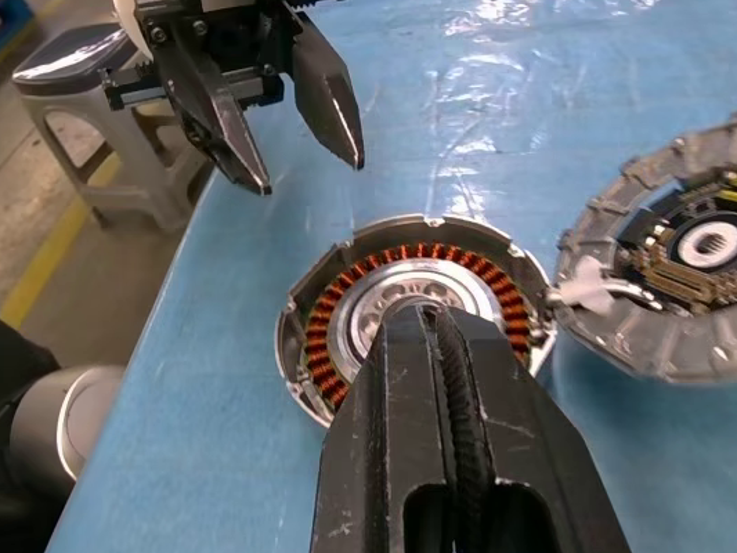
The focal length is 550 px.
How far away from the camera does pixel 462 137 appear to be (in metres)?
0.306

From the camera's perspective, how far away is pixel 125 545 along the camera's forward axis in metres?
0.198

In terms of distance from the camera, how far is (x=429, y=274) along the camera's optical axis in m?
0.200

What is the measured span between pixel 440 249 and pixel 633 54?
22.5cm

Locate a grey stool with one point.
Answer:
(85, 79)

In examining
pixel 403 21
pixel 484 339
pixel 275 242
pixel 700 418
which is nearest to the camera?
pixel 484 339

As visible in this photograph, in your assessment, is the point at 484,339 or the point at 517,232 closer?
the point at 484,339

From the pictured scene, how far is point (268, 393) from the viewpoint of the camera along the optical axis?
226mm

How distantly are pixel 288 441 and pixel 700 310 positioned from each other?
14.5cm

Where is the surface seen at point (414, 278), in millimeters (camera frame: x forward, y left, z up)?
(200, -16, -1)

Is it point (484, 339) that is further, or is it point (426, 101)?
point (426, 101)

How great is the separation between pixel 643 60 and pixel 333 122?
251 millimetres

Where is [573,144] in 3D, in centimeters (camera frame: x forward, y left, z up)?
(29.1, -10.8, 7.0)

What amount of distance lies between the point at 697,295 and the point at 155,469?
19.7cm

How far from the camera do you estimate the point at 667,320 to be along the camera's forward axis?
14.8 centimetres

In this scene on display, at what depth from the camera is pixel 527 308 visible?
7.44 inches

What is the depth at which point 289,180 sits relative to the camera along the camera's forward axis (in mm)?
311

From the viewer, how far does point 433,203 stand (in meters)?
0.274
